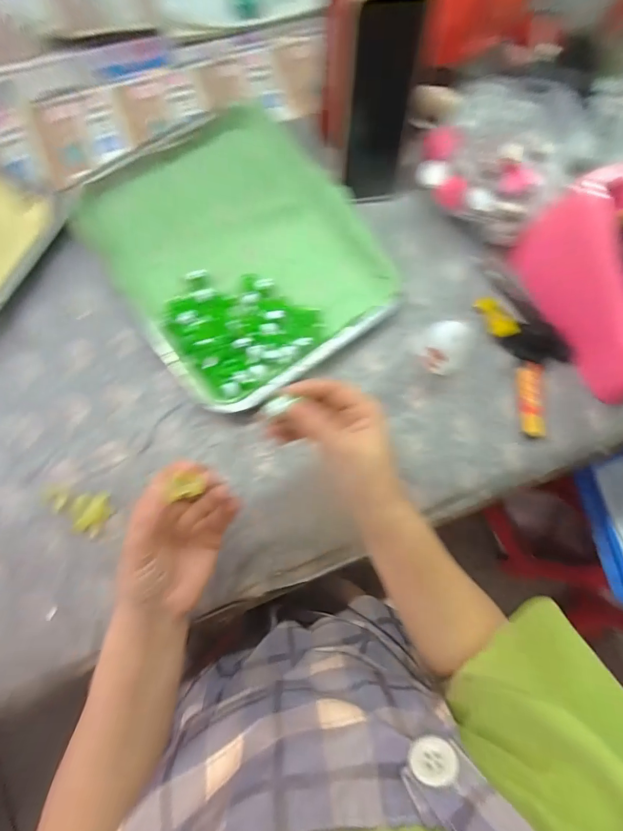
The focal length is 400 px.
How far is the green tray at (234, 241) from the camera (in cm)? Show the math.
Edges: (169, 139), (315, 366)
Actual span: about 27.9 cm
Span in the image = sqrt((315 - 169)^2 + (366 - 139)^2) = 270 px
Distance = focal length * actual span / span in the image = 400 * 27.9 / 270 = 41.3 cm
